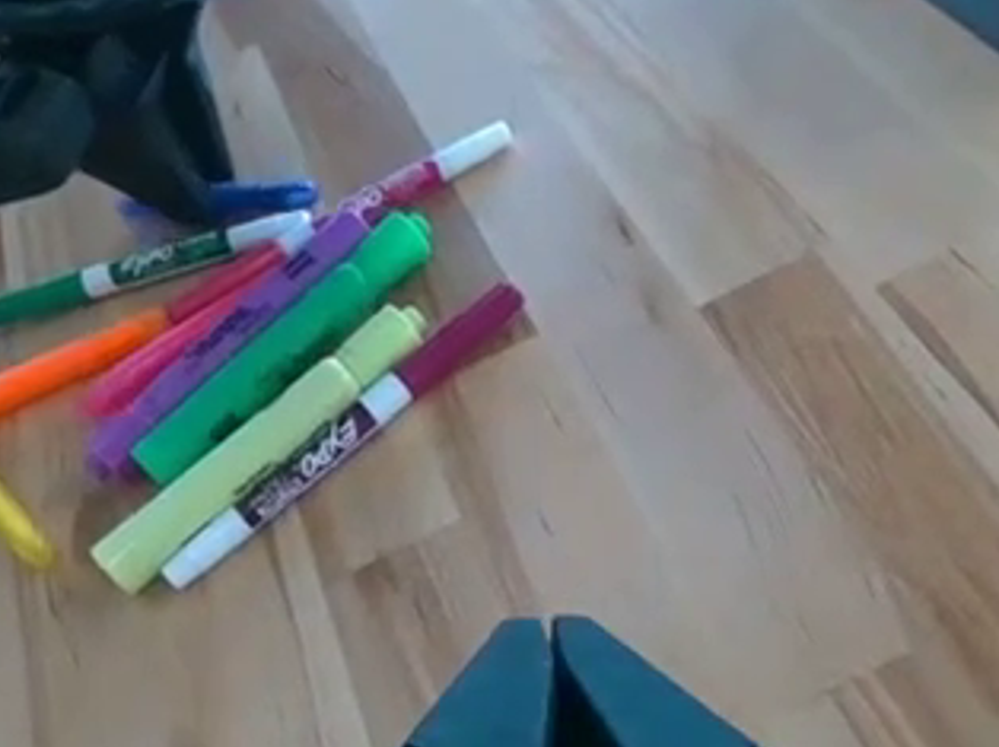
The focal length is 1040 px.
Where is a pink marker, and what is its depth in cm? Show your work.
Position in the image: (462, 335)
Edges: (170, 580), (518, 291)
Size in pixels = sqrt((518 - 170)**2 + (580 - 291)**2) = 452 px
True size ~ 13.6 cm
Depth = focal length * true size / size in pixels = 1040 * 13.6 / 452 = 31.3 cm
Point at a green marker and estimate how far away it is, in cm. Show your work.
Position in the image: (300, 338)
Edges: (147, 475), (426, 224)
Size in pixels = sqrt((426 - 147)**2 + (475 - 224)**2) = 375 px
True size ~ 12.1 cm
Depth = focal length * true size / size in pixels = 1040 * 12.1 / 375 = 33.6 cm
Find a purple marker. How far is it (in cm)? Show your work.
Position in the image: (335, 239)
Edges: (94, 472), (349, 215)
Size in pixels = sqrt((349 - 94)**2 + (472 - 215)**2) = 362 px
True size ~ 11.9 cm
Depth = focal length * true size / size in pixels = 1040 * 11.9 / 362 = 34.2 cm
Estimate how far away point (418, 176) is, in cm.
36.5
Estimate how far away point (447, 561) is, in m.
0.284
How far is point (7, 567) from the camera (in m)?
0.333
